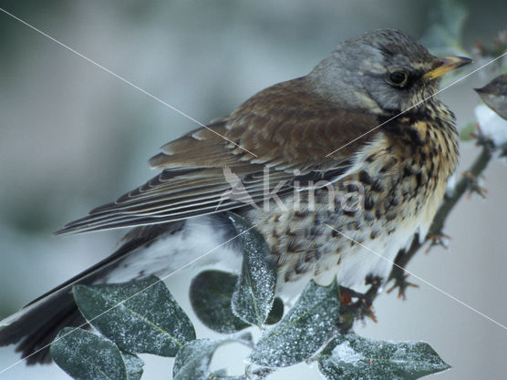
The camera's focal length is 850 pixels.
Prompt: I'd like the distance from the camera to the branch at pixel (x=416, y=245).
Response: 0.362 metres

